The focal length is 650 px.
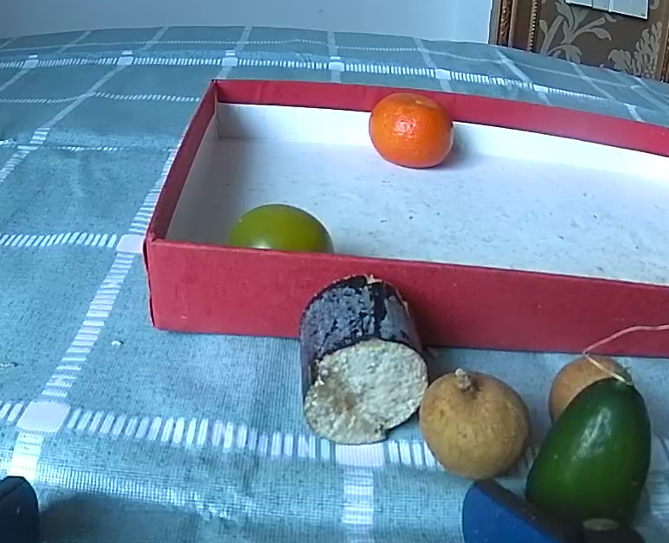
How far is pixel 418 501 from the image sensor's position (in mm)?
158

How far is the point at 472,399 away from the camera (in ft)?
0.521

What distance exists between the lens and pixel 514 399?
160 millimetres

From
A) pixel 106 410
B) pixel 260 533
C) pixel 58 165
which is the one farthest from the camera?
pixel 58 165

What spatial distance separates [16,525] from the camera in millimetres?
116

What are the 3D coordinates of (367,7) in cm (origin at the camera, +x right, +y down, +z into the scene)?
(5.6, -38.7, 89.1)

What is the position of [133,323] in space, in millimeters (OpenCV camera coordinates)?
(-68, 17, 212)

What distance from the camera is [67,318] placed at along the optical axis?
211 millimetres

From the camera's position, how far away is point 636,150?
37.3 cm

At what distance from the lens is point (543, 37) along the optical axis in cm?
90.8

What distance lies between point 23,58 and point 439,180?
16.16 inches

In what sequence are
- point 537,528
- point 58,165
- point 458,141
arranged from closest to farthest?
point 537,528, point 58,165, point 458,141

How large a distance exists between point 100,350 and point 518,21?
0.865m

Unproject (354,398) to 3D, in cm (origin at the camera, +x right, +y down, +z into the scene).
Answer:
(0.5, 3.3, 16.8)

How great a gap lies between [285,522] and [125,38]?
1.956 feet

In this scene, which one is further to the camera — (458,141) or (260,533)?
(458,141)

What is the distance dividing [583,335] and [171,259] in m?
0.138

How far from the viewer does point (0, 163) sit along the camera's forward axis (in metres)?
0.318

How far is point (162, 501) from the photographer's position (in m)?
0.149

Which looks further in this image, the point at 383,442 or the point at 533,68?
the point at 533,68

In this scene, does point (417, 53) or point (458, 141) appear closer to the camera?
point (458, 141)

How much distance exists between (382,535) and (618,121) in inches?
12.48

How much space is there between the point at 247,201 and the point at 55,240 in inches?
3.41
